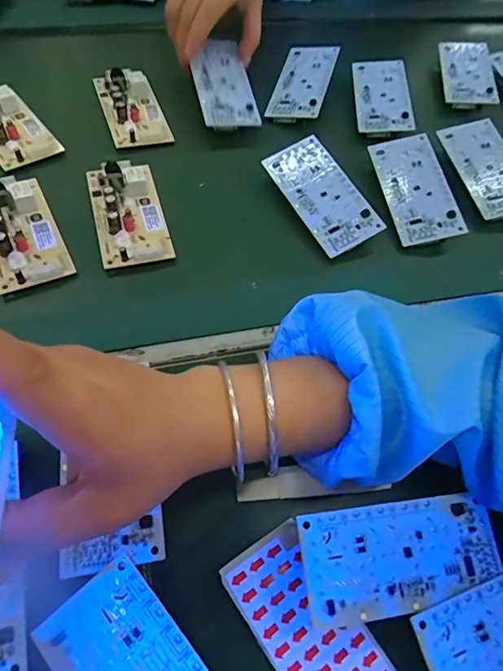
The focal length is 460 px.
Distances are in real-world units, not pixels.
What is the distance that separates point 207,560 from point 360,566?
8.4cm

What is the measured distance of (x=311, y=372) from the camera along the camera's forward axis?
0.804 ft

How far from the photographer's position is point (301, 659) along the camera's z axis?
0.242 metres

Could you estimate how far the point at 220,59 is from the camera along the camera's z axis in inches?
18.13

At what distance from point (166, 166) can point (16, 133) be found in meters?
0.136

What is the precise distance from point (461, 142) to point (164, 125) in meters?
0.286

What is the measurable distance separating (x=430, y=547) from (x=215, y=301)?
230 millimetres

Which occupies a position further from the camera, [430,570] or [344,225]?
[344,225]

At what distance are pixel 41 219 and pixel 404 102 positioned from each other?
0.366 metres

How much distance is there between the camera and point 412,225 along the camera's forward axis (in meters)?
0.395

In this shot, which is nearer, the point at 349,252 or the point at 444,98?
the point at 349,252

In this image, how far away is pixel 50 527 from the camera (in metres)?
0.156

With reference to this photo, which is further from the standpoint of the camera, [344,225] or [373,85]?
[373,85]

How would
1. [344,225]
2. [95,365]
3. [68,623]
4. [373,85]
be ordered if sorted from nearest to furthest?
1. [95,365]
2. [68,623]
3. [344,225]
4. [373,85]

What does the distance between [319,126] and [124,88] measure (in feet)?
0.647

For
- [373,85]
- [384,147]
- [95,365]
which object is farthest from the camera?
[373,85]

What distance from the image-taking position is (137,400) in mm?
163

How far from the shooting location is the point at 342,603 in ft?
0.792

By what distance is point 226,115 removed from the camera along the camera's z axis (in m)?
0.438

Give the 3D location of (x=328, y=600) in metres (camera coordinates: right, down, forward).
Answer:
(0.040, 0.138, 0.241)

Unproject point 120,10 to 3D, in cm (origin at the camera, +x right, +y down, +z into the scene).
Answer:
(-15.8, -39.2, 55.7)

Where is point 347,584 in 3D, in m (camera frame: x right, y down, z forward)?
(0.051, 0.132, 0.245)

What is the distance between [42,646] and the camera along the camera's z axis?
222 mm
